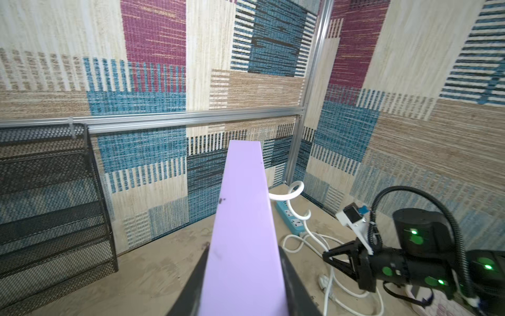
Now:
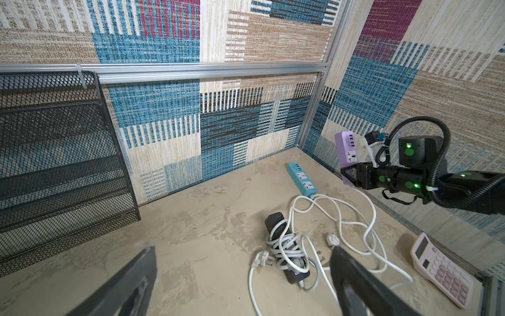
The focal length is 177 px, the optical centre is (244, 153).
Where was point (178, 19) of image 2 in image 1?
[167, 77]
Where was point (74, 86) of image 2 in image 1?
[64, 136]
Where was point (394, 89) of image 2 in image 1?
[363, 127]
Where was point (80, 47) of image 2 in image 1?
[74, 102]
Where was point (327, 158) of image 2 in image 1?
[314, 193]
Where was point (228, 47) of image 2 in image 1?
[212, 97]
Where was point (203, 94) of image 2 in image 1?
[190, 138]
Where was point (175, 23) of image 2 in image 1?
[163, 80]
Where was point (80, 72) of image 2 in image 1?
[72, 124]
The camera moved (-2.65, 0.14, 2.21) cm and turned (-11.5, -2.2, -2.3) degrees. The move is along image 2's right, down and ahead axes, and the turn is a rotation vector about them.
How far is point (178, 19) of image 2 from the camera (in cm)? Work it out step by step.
In image 1: (167, 77)
Lens distortion: small, but non-square pixels can throw off triangulation
Depth ≈ 37.4 cm
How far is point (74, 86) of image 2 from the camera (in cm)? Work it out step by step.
In image 1: (64, 136)
Lens distortion: small
Without the rotation = (64, 136) rotated by (11.5, 2.2, 2.3) degrees = (71, 93)
Disparity in y = 93 - 86 = 7 px, too small to triangulate
Depth ≈ 30.4 cm
